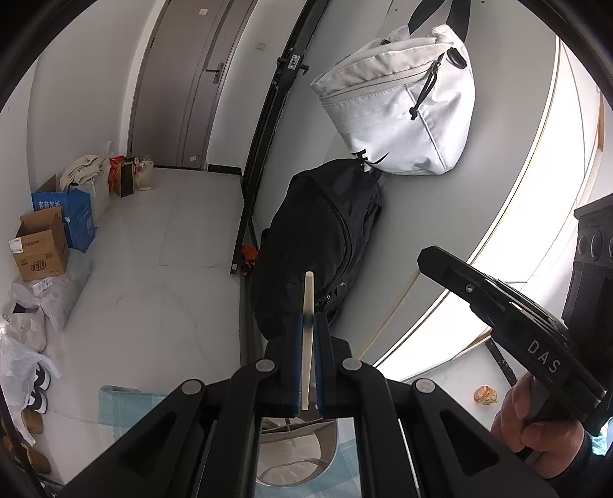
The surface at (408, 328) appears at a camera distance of 38 centimetres.
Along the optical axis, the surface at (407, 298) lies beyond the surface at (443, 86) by 19 centimetres.
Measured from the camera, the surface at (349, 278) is 47 centimetres away.
